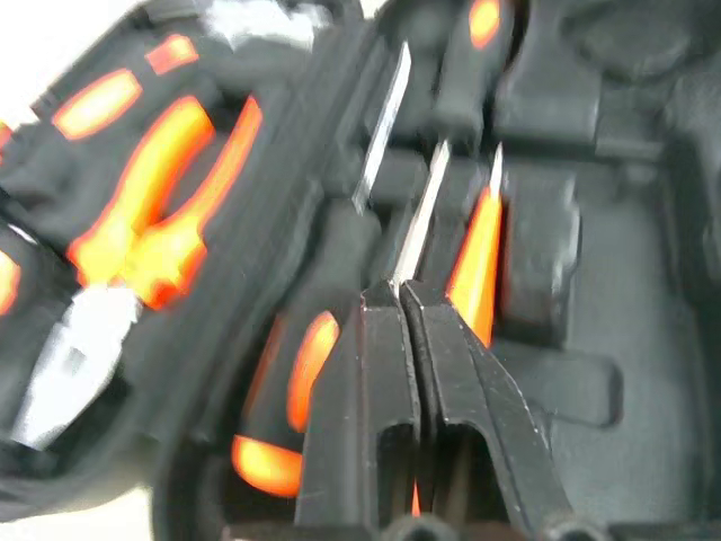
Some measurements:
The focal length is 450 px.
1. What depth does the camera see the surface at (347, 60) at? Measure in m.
about 0.17 m
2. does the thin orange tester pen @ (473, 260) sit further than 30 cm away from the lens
nope
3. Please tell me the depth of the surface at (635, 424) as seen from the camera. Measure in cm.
about 11 cm
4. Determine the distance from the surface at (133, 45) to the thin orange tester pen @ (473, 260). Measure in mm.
about 197 mm
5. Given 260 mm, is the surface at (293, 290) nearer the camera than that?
yep
